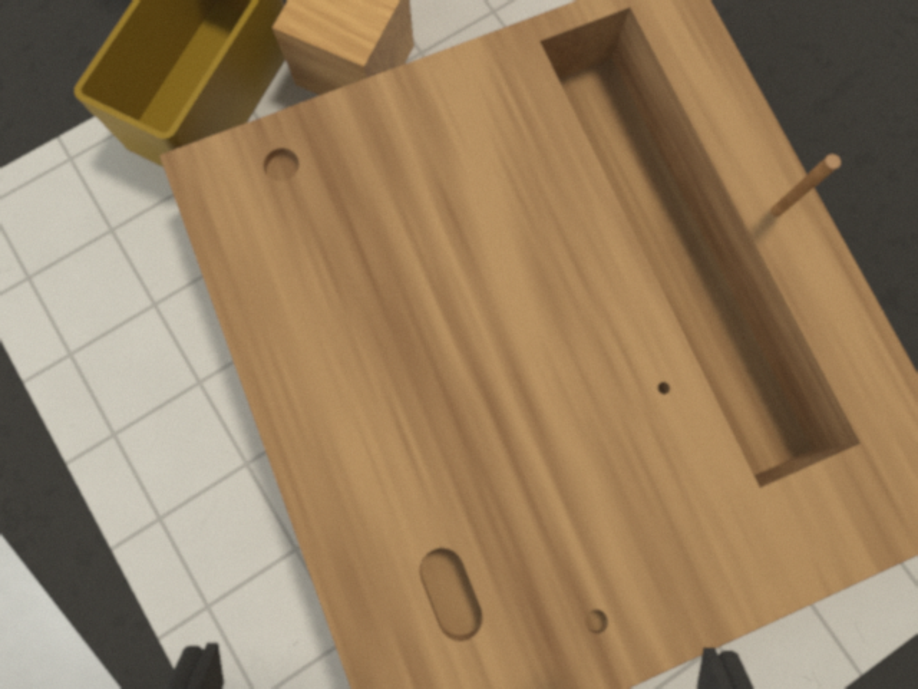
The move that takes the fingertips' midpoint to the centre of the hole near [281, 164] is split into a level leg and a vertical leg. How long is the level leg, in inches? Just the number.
6
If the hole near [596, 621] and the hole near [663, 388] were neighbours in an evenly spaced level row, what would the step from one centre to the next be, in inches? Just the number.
3
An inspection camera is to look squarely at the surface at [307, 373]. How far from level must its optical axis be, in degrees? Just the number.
90
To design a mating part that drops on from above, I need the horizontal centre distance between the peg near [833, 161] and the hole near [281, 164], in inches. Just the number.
7
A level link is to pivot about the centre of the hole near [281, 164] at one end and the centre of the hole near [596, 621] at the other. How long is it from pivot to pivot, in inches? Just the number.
7
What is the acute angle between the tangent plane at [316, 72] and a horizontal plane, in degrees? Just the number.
90
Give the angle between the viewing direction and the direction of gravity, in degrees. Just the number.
12
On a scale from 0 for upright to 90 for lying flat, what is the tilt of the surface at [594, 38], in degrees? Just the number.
0
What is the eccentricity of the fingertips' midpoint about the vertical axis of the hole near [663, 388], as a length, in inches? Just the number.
4
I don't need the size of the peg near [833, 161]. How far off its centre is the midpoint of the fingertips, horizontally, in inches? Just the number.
6
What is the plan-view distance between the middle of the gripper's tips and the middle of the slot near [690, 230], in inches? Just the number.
5
